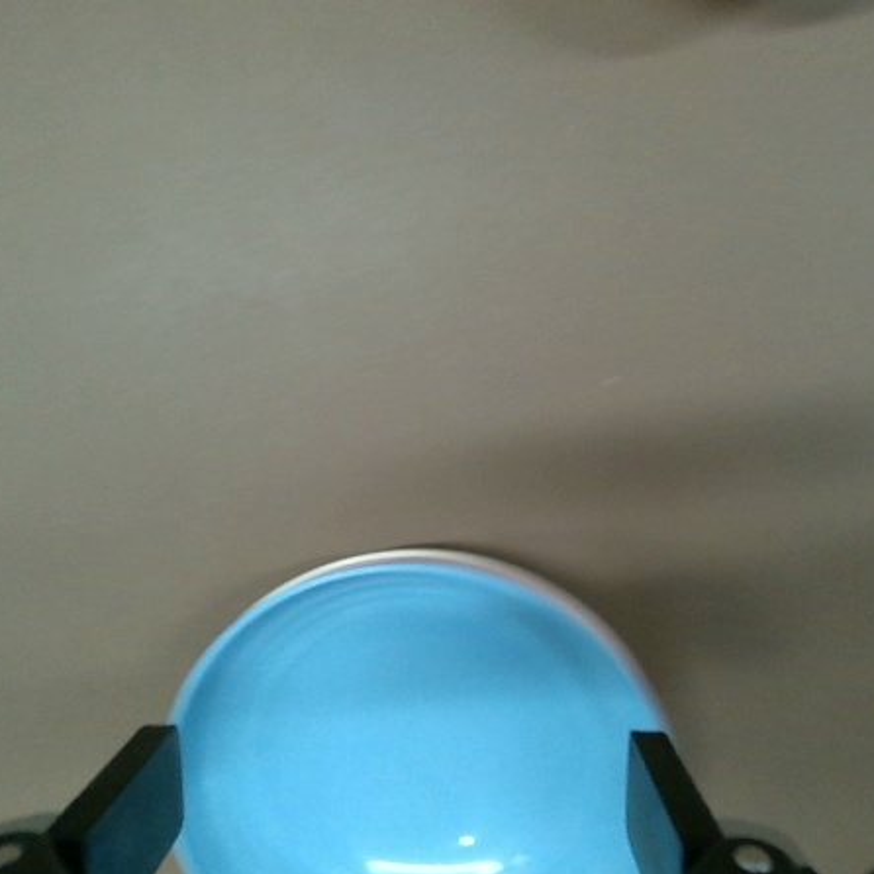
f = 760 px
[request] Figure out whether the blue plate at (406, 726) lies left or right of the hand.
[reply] My answer: left.
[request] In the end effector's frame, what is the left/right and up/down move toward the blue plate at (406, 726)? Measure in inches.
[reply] You'd move 0.4 in left and 2.5 in down.
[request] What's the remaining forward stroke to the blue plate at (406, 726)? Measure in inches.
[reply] 5.8 in forward.
